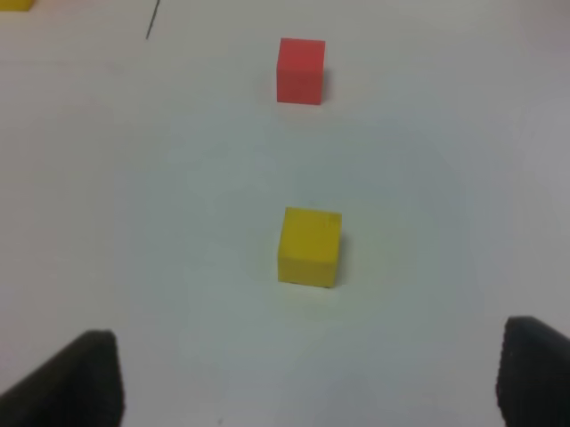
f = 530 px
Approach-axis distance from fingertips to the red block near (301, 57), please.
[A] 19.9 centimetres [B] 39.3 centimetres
B
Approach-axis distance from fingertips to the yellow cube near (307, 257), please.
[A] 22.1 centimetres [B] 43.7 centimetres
A
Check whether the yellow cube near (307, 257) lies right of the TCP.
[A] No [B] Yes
B
